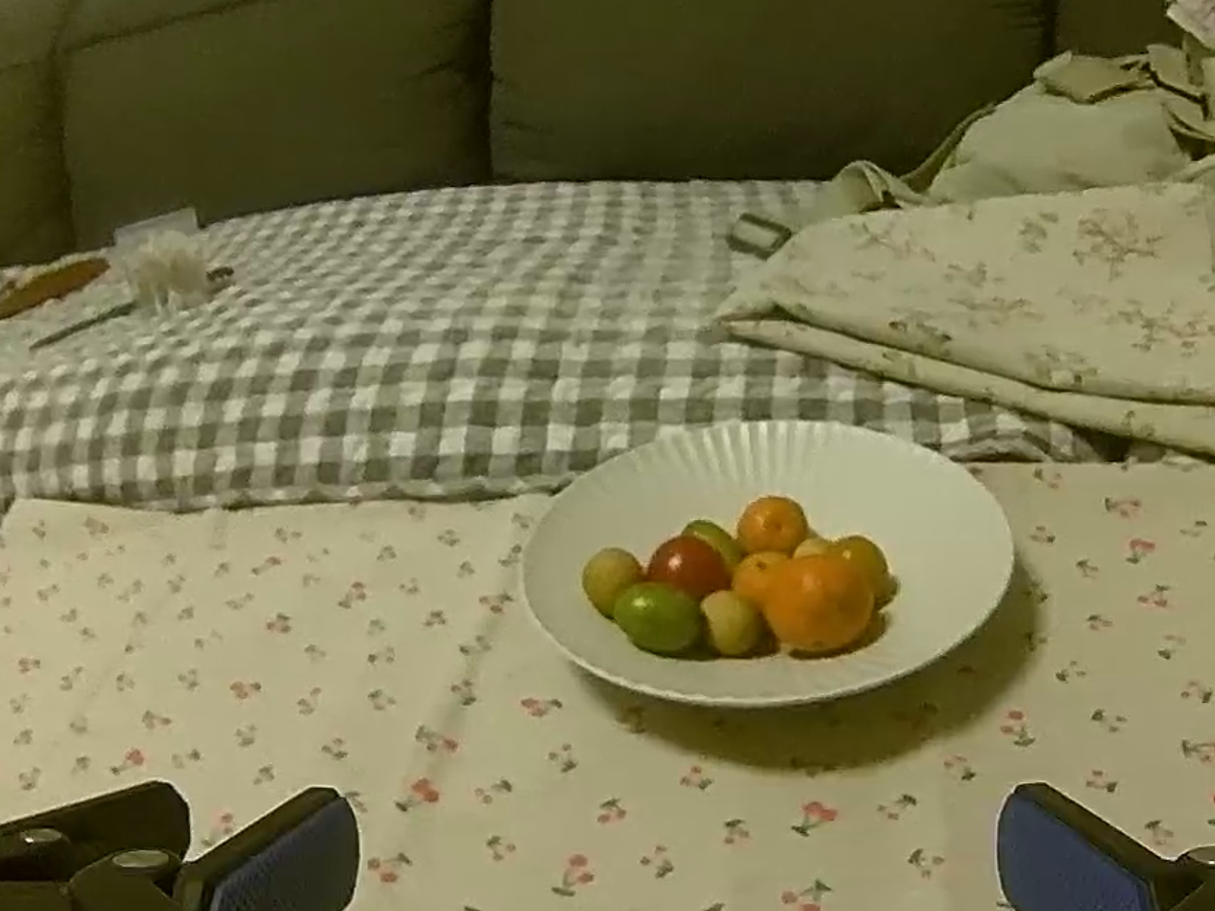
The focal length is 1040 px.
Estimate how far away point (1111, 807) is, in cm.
34.8
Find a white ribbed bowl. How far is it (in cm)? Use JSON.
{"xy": [859, 481], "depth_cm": 50.3}
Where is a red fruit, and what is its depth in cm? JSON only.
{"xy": [681, 562], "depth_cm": 44.0}
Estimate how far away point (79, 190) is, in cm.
108.6
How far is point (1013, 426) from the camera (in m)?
0.520
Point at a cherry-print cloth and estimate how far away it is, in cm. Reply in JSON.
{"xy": [597, 882], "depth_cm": 35.1}
